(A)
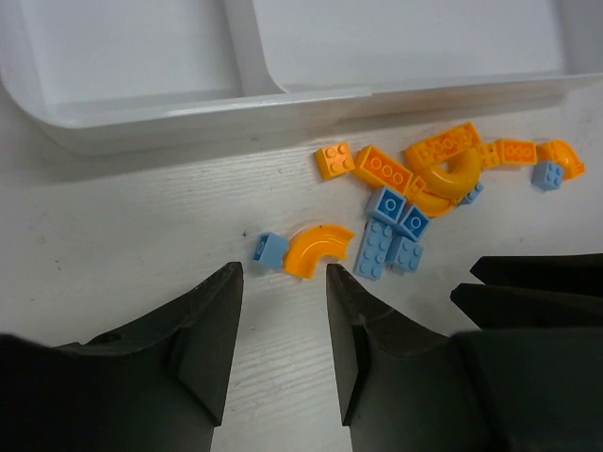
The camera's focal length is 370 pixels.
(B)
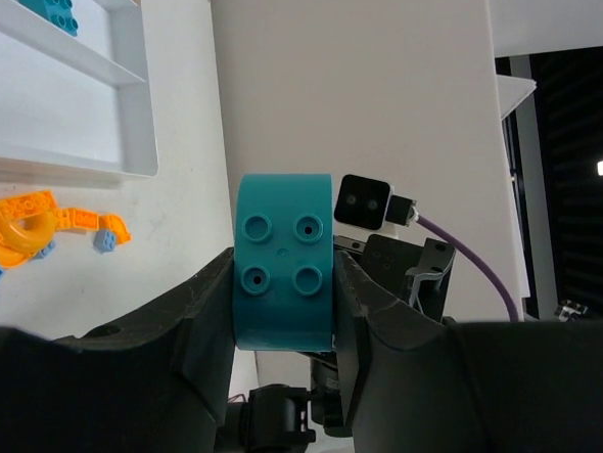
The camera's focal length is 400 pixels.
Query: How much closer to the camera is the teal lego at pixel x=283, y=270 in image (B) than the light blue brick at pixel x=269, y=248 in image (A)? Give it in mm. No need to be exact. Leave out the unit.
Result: 48
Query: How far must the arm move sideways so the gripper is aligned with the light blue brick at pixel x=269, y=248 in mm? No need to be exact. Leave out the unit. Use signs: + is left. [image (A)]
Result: 10
